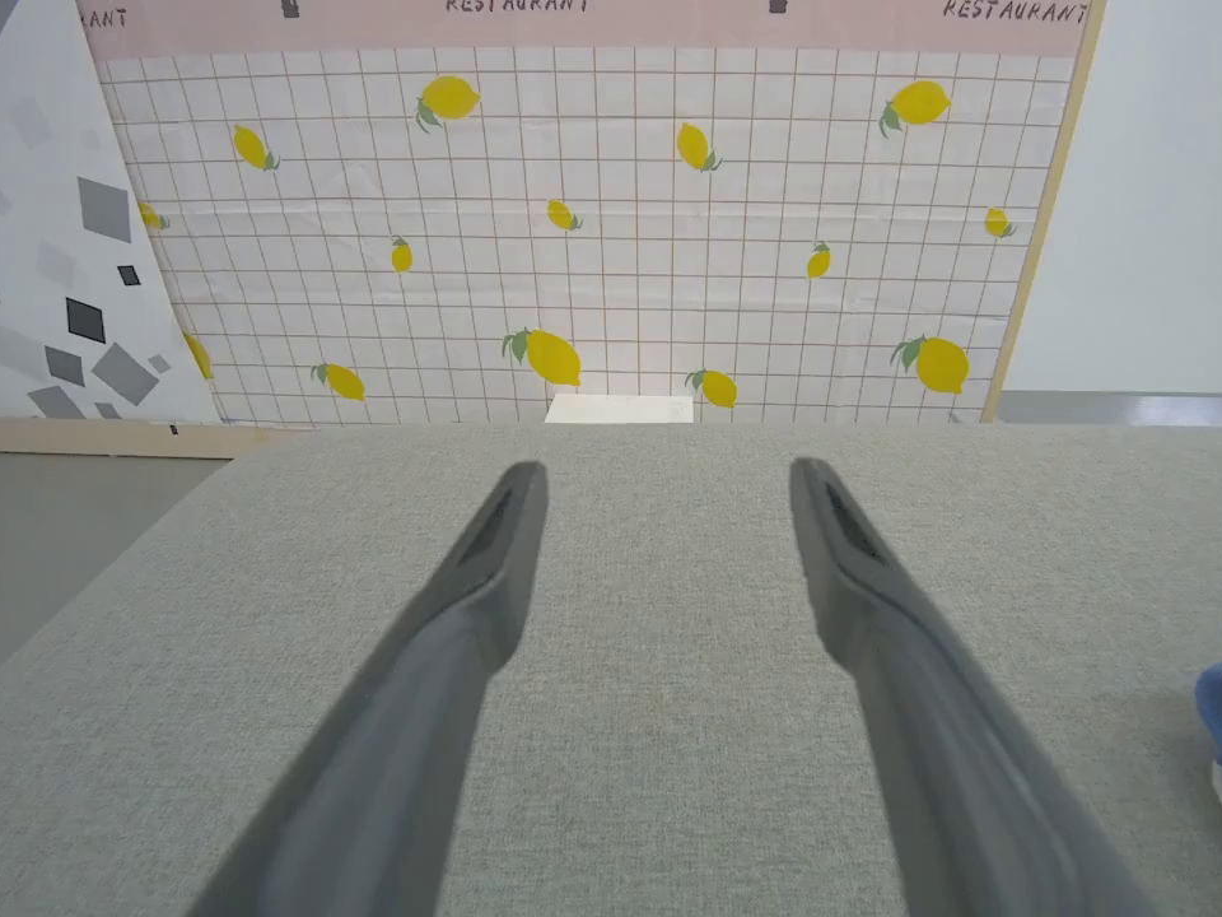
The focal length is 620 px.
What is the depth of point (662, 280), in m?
0.877
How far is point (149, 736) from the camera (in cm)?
23.5
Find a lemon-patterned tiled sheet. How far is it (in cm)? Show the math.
Position in the image: (469, 227)
Edges: (152, 237), (1031, 233)
Size in pixels = √((1031 − 152)² + (237 − 233)²) = 879 px
True size ≈ 122.2 cm
Distance = focal length × true size ÷ size in pixels = 620 × 122.2 ÷ 879 = 86.2 cm
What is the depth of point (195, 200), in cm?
84.4
